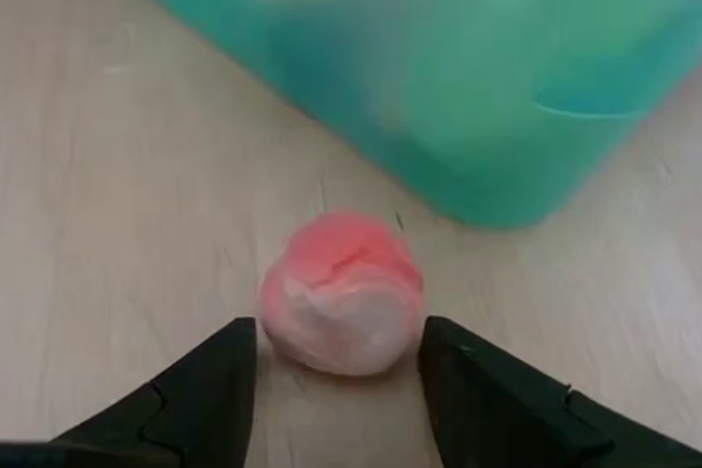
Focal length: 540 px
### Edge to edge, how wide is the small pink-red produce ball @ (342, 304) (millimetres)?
It's about 31 millimetres across.

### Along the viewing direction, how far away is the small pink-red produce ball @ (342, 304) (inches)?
Its depth is about 3.8 inches.

